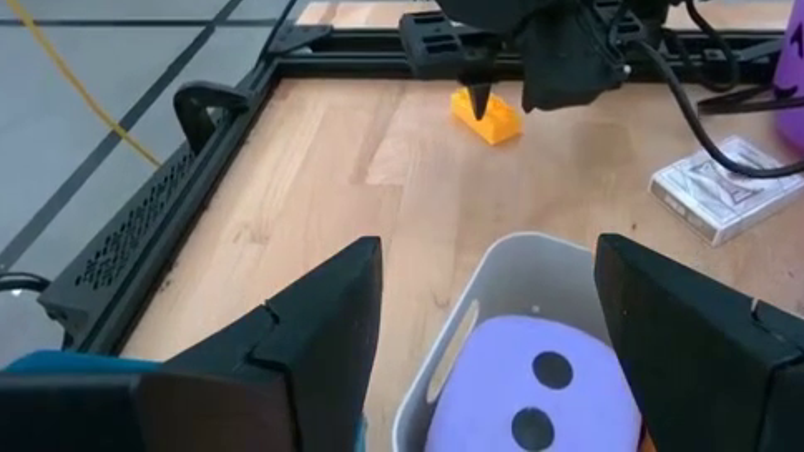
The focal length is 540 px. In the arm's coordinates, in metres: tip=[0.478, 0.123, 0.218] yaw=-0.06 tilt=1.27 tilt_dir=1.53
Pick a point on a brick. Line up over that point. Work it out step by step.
Brick: at (485, 123)
Where the gripper would land: below the picture
Error right in the picture ≈ 0.018 m
Error up in the picture ≈ 0.317 m
Picture right, in the arm's axes = (cos(yaw), sin(yaw)) = (cos(-0.06), sin(-0.06)) = (0.998, -0.060)
Picture up, in the arm's axes = (-sin(yaw), cos(yaw)) = (0.060, 0.998)
Move = error right · picture right + error up · picture up = 0.018 · (0.998, -0.060) + 0.317 · (0.060, 0.998) = (0.037, 0.315) m
Target = tip + move = (0.478, 0.123) + (0.037, 0.315) = (0.515, 0.438) m
Distance to move = √(0.037² + 0.315²) = 0.317 m
Lined up before moving (within 0.02 m)? 0.317 ≥ 0.02, so no
